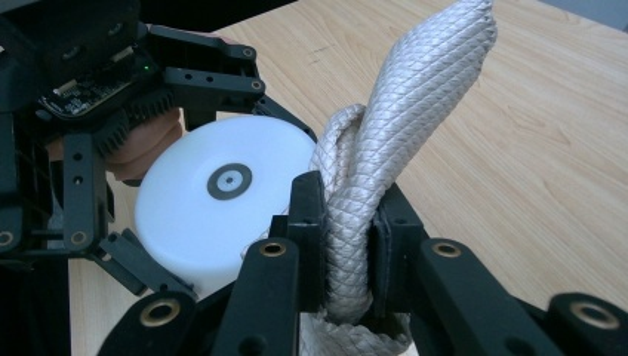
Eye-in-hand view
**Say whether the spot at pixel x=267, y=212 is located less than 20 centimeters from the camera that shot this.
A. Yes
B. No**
A. Yes

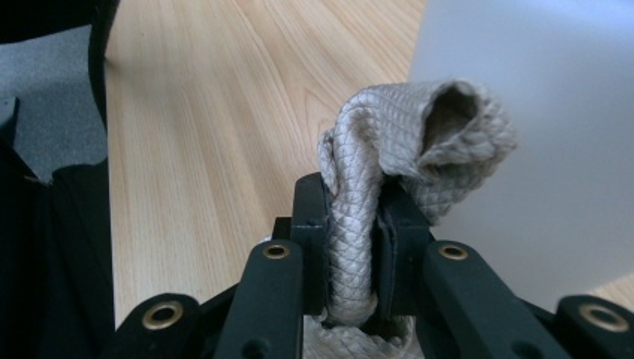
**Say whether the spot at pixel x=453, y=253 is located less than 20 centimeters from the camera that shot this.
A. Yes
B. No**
A. Yes

